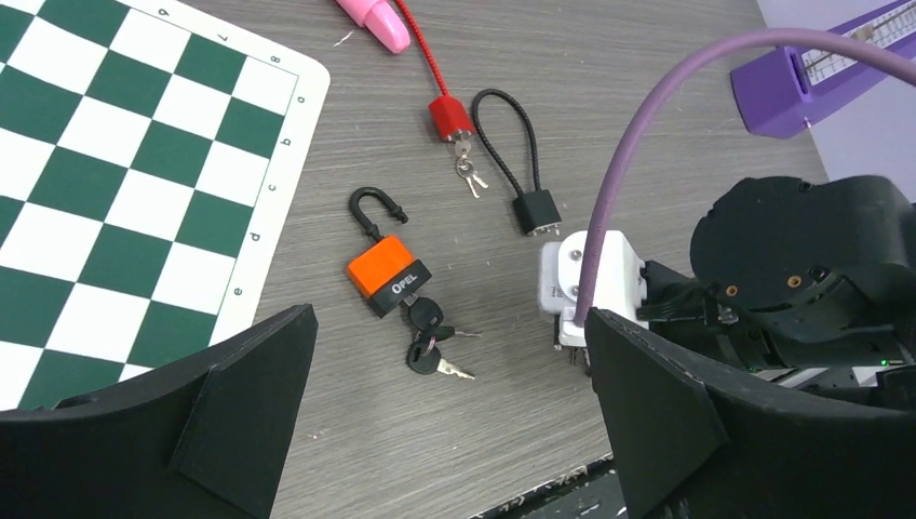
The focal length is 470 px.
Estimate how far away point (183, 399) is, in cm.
7.8
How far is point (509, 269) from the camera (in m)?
0.39
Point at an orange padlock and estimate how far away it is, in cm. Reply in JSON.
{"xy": [386, 273], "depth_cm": 31.5}
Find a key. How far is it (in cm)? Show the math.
Location: (428, 364)
Endpoints: (408, 352), (469, 379)
Apparent size = sqrt((469 - 408)^2 + (379 - 352)^2) = 67 px
True size: about 5.0 cm
Depth = focal length * true size / apparent size = 470 * 5.0 / 67 = 35.1 cm
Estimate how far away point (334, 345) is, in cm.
30.9
